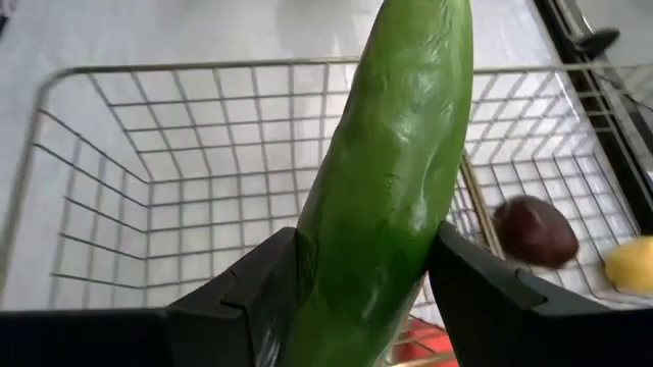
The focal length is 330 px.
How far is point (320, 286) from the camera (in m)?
0.099
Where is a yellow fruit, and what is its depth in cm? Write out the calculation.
Pixel: (629, 261)
Endpoints: (629, 243), (629, 291)
Apparent span = 291 - 243 = 48 px
Physical span ≈ 4.9 cm
Depth = focal length * physical span / apparent span = 330 * 4.9 / 48 = 33.7 cm
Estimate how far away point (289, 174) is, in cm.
36.4
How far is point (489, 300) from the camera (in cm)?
7.0
